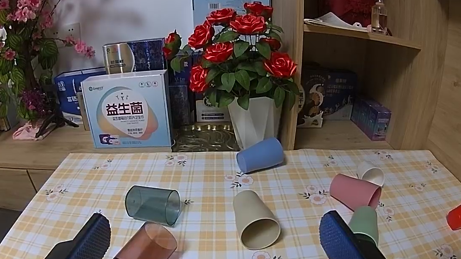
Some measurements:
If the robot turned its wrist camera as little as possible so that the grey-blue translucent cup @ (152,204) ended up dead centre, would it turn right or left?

left

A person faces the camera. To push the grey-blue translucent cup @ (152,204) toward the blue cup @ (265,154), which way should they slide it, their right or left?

left

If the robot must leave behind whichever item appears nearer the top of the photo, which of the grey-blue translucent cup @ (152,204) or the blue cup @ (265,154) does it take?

the grey-blue translucent cup

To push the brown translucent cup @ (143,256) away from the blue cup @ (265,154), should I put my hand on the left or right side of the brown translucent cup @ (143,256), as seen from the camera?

right

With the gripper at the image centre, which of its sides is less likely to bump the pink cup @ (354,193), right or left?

left

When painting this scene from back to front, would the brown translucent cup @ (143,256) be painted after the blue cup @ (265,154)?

yes

